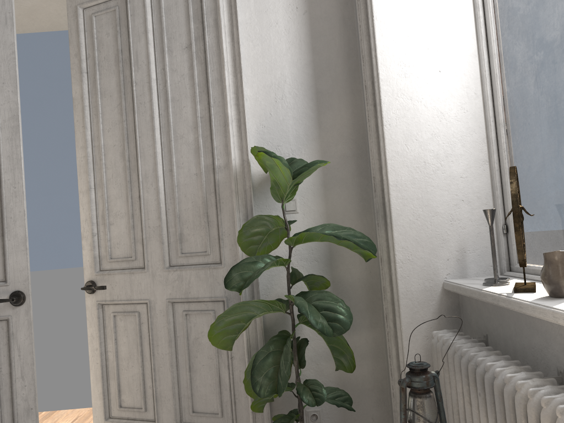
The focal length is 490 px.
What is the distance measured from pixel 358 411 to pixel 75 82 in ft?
8.12

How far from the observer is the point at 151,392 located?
2736 millimetres

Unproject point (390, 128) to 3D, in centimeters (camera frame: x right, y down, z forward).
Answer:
(48, -39, 218)

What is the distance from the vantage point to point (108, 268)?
2860 mm

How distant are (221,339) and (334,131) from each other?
3.89 ft

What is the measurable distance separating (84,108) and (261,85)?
113cm

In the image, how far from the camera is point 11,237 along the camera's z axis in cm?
251

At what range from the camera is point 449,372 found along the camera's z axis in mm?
1814

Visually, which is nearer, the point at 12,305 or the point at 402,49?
the point at 402,49

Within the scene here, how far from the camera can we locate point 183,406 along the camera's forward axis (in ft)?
8.71

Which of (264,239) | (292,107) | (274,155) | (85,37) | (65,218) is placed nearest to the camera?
(274,155)

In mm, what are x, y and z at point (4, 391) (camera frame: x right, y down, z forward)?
(-1419, 901, 2499)

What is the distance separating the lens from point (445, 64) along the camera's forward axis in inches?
86.4

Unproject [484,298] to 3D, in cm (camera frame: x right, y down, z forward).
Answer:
(72, 29, 173)

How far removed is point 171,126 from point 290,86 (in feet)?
2.28

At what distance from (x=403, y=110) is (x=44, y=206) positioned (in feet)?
143

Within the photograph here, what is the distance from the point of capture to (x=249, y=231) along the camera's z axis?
2.35m

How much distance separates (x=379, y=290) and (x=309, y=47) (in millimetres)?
1315

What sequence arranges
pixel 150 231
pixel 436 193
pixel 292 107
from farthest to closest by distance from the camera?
pixel 150 231
pixel 292 107
pixel 436 193

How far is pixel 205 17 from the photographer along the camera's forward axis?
8.52 feet

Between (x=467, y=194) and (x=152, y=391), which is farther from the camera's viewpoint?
(x=152, y=391)

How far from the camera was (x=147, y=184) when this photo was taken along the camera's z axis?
8.97 feet

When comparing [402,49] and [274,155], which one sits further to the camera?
[402,49]
